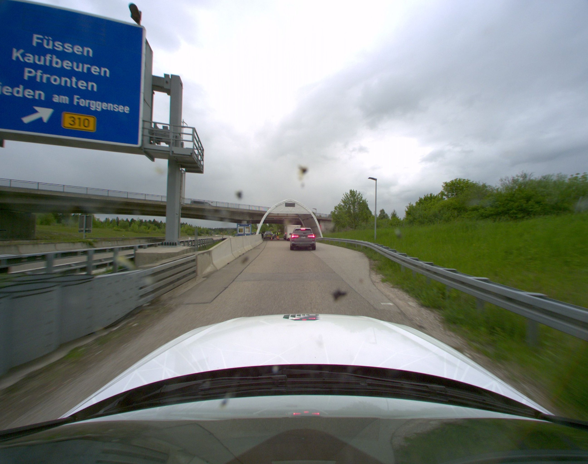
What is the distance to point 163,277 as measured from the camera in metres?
4.91

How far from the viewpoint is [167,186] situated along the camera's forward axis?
10512 mm

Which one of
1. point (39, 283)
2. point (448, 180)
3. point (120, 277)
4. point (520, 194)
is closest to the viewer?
point (39, 283)

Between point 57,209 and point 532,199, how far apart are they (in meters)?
61.1

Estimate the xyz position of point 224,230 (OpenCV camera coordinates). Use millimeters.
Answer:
(-21838, -186, 65007)

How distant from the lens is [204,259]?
7.60m

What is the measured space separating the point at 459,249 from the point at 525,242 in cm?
164

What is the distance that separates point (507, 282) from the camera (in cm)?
528

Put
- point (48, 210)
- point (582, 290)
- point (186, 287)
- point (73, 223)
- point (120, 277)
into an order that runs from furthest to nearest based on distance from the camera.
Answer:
point (73, 223) → point (48, 210) → point (186, 287) → point (582, 290) → point (120, 277)

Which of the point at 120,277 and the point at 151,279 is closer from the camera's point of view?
the point at 120,277

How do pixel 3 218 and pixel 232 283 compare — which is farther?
pixel 3 218

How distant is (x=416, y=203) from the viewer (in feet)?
106

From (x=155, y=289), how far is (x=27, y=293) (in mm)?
2227

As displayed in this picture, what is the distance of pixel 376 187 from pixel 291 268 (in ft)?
49.3

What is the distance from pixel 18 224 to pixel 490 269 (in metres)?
60.7

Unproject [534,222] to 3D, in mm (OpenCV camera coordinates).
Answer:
(10018, -333, 9337)

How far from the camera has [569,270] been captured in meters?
4.72

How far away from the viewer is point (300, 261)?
10.7 metres

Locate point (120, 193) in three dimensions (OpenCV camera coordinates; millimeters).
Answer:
(-29906, -6224, 37011)

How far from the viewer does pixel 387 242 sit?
16.9 m

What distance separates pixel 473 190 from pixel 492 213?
6.28 m

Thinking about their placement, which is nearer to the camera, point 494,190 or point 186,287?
point 186,287

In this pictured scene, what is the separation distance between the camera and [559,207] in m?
12.7
